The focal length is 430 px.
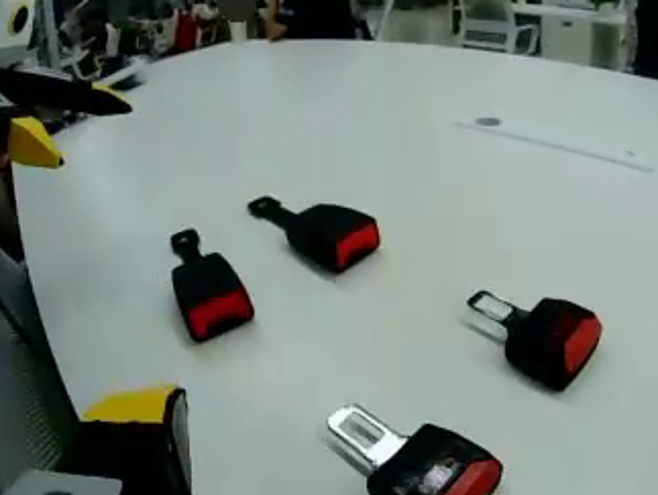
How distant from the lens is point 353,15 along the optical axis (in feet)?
5.34

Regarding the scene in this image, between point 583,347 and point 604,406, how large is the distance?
0.129 ft

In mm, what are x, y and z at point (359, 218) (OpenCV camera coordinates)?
(25, -24, 354)

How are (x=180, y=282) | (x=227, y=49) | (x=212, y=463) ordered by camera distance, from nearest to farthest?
1. (x=212, y=463)
2. (x=180, y=282)
3. (x=227, y=49)

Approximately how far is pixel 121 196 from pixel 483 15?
3.01m

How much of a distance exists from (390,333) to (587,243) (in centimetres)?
19.9

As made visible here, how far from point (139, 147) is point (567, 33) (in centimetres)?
309.1

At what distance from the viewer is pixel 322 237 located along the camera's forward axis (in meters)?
0.34

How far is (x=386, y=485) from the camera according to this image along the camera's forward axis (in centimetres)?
17.2

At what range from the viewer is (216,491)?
0.20m

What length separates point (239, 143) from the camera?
0.64 meters

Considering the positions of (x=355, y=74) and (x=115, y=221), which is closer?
(x=115, y=221)

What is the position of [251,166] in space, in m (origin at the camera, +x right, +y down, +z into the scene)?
(-0.104, -0.105, 0.556)

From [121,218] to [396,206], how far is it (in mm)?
327

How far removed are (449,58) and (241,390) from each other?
1.05m

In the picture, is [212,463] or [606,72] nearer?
[212,463]

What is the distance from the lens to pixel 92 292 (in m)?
0.37

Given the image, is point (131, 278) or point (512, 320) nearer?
point (512, 320)

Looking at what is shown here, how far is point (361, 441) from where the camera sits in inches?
8.51

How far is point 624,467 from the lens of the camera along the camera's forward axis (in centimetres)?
16.6

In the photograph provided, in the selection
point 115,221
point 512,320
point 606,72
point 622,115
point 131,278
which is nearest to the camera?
point 512,320

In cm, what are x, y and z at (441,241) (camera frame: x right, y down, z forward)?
(9.7, -0.5, 36.5)

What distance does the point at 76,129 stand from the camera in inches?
36.21
